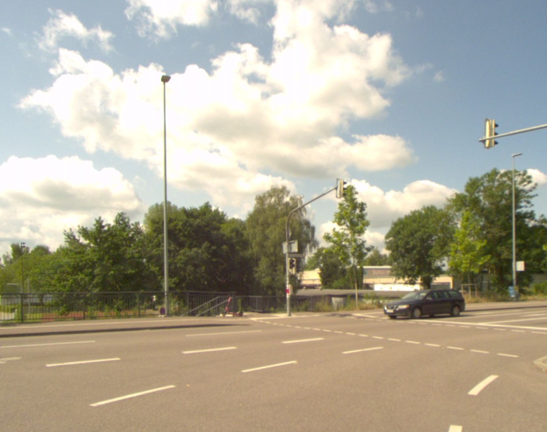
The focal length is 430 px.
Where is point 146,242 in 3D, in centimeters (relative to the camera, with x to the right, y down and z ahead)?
(-1336, 296, 4630)

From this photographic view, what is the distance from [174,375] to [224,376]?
101 cm

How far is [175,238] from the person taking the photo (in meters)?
50.5

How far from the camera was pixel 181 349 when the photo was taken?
1206 cm

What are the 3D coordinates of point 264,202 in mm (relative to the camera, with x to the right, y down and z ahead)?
(-1047, -1532, 57210)

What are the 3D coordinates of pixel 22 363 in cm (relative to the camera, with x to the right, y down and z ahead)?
(-590, 349, 989)

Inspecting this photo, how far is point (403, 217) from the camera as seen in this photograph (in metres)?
64.6

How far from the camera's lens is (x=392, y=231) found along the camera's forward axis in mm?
66215

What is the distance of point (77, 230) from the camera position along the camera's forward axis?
145 ft

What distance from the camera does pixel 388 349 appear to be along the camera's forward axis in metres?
11.1

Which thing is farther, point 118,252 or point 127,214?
point 127,214

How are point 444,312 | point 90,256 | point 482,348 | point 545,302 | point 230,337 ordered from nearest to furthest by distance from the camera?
point 482,348 < point 230,337 < point 444,312 < point 545,302 < point 90,256

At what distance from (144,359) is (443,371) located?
693cm

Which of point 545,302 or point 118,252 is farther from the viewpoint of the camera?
point 118,252

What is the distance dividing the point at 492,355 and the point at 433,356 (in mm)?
1499

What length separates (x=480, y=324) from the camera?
57.2 ft

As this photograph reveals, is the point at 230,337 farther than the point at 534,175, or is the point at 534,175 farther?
the point at 534,175

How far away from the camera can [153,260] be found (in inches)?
2092

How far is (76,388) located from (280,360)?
4409 millimetres

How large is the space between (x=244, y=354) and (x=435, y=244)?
5343cm

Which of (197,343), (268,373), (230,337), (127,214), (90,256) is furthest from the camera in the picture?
(127,214)

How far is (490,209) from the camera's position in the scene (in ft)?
179

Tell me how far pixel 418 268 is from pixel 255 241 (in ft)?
79.7
